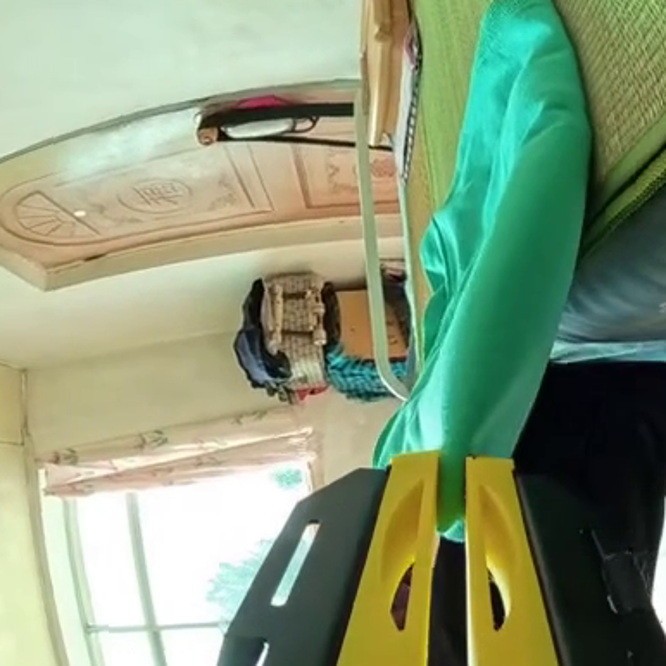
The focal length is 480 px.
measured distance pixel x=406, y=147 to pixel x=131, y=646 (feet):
13.6
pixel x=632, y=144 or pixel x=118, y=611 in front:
pixel x=632, y=144
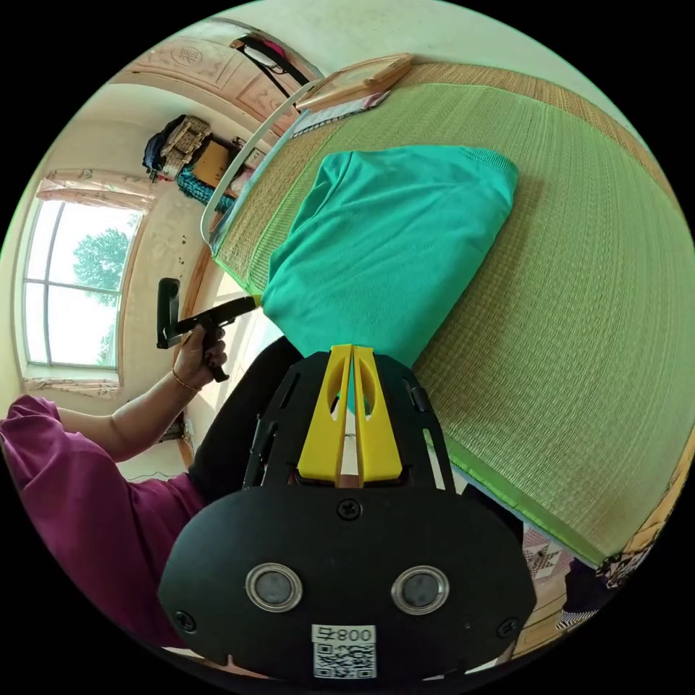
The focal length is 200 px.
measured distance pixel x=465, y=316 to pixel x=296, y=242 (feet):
0.9
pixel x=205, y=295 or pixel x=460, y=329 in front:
pixel x=460, y=329
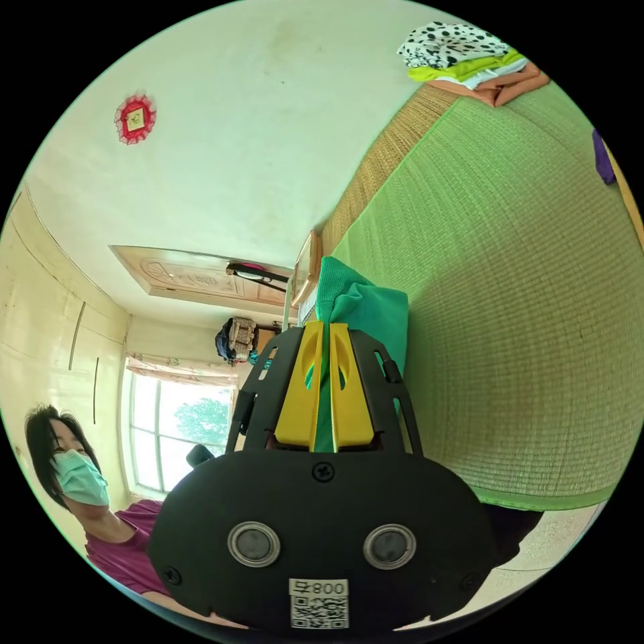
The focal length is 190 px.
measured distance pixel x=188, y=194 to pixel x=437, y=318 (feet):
4.1
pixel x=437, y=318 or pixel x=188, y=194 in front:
pixel x=437, y=318
